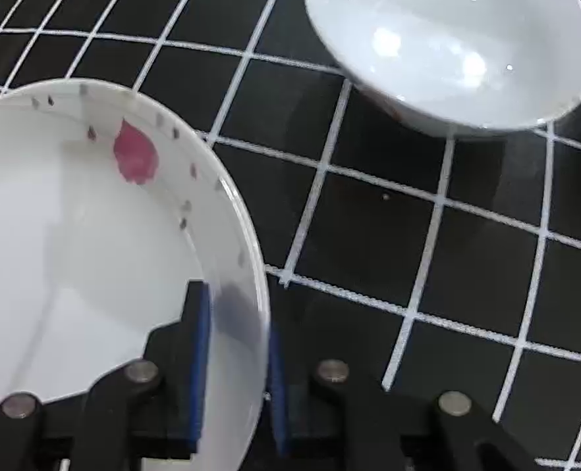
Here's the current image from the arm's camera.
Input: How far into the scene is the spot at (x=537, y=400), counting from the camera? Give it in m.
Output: 0.134 metres
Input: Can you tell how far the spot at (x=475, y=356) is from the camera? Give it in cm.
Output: 14.2 centimetres
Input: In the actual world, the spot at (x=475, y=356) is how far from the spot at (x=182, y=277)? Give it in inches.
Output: 4.5 inches
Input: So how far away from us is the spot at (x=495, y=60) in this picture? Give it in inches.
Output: 5.9 inches
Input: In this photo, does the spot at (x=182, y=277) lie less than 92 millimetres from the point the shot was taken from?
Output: No
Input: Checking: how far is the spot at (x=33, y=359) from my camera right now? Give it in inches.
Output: 5.2 inches
